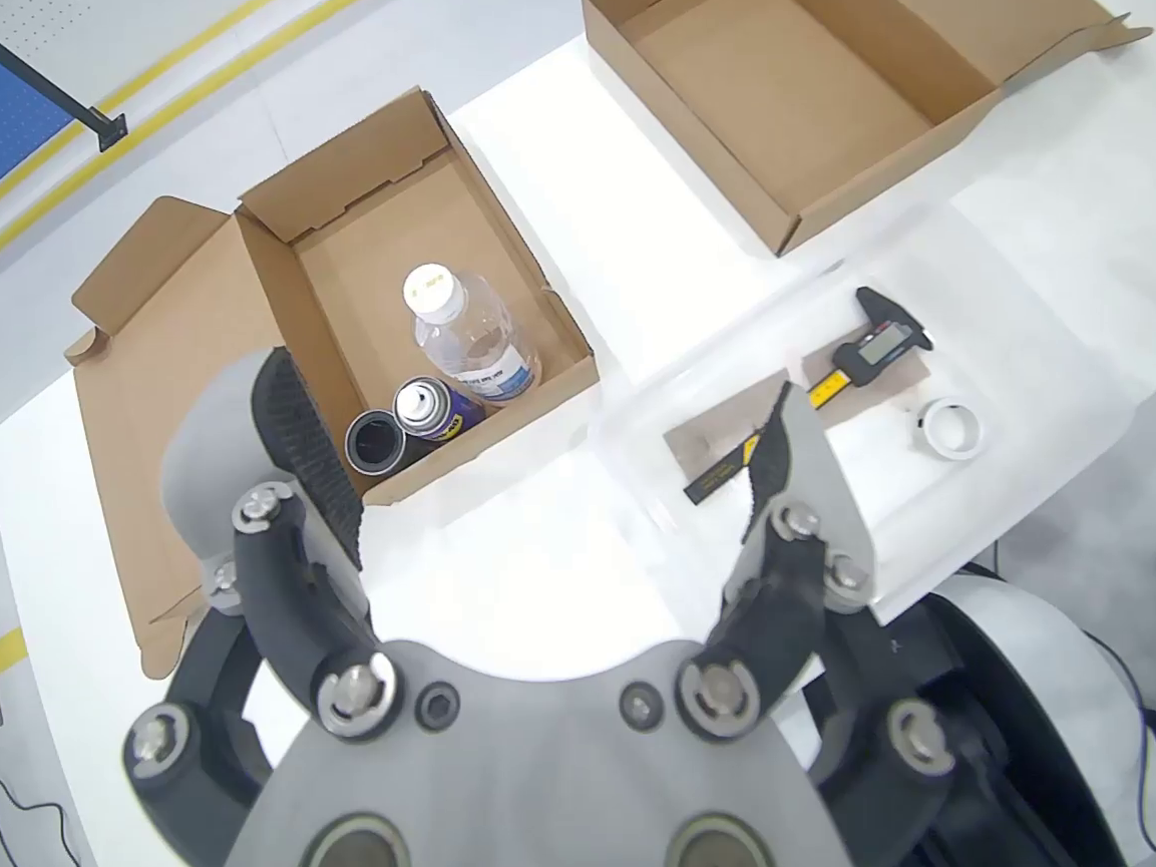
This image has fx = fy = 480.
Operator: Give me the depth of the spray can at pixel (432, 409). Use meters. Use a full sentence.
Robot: The range from the camera to the spray can at pixel (432, 409) is 0.332 m.
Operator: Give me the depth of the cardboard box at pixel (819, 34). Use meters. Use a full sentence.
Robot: The range from the camera to the cardboard box at pixel (819, 34) is 0.470 m.
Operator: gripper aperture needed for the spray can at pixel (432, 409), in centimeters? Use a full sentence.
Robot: The spray can at pixel (432, 409) is approximately 4.1 cm in width.
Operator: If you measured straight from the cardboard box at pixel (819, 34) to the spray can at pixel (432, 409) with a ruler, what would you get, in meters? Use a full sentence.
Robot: The distance separating the cardboard box at pixel (819, 34) and the spray can at pixel (432, 409) is roughly 0.531 m.
